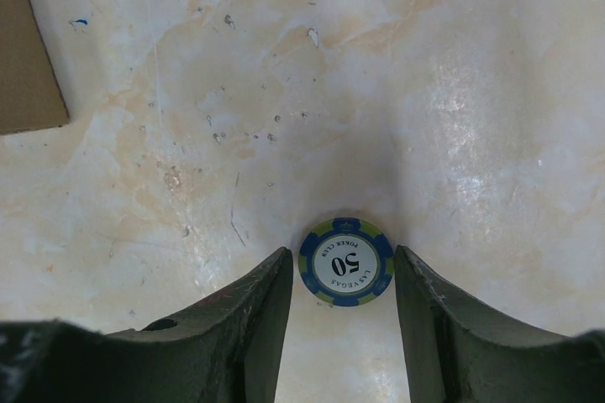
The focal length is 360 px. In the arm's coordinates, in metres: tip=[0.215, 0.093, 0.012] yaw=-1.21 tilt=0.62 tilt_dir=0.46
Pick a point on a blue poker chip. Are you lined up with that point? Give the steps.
Blue poker chip: pixel (346, 269)
Where the gripper would land if it went straight down: (343, 253)
Error right in the picture ≈ 0.001 m
Error up in the picture ≈ -0.006 m
Picture right, in the arm's axes = (cos(yaw), sin(yaw)) = (cos(-1.21), sin(-1.21)) = (0.353, -0.936)
Picture up, in the arm's axes = (-sin(yaw), cos(yaw)) = (0.936, 0.353)
Move = error right × picture right + error up × picture up = 0.001 × (0.353, -0.936) + (-0.006) × (0.936, 0.353) = (-0.005, -0.003) m
Target = tip + move = (0.215, 0.093) + (-0.005, -0.003) = (0.210, 0.090) m
Length of the move = √((-0.005)² + (-0.003)²) = 0.006 m
Lined up (within 0.02 m)? 0.006 < 0.02, so yes
